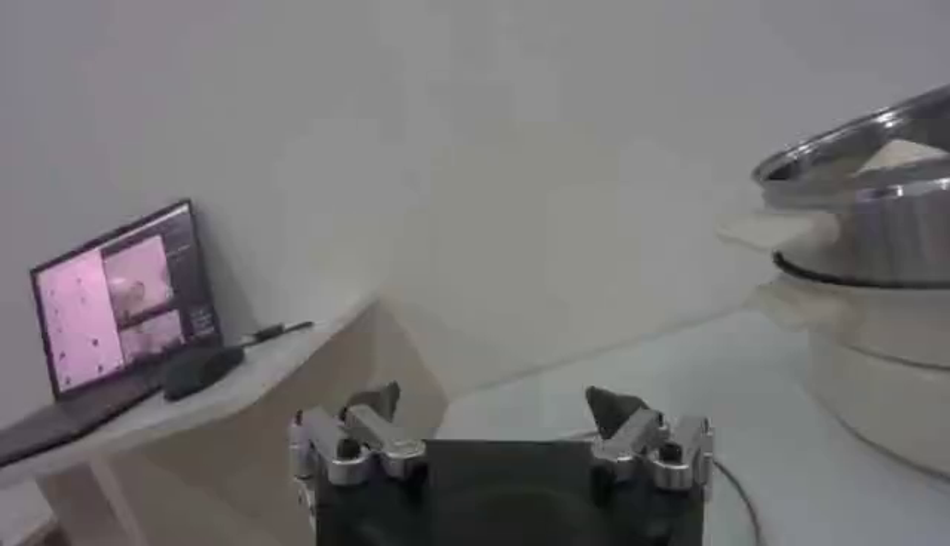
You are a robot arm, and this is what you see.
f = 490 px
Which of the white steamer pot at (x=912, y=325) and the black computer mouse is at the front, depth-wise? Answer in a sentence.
Comparing how far the white steamer pot at (x=912, y=325) and the black computer mouse are from the camera, the nearer is the white steamer pot.
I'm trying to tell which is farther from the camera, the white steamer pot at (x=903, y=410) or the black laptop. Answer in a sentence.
Of the white steamer pot at (x=903, y=410) and the black laptop, the camera is farther from the black laptop.
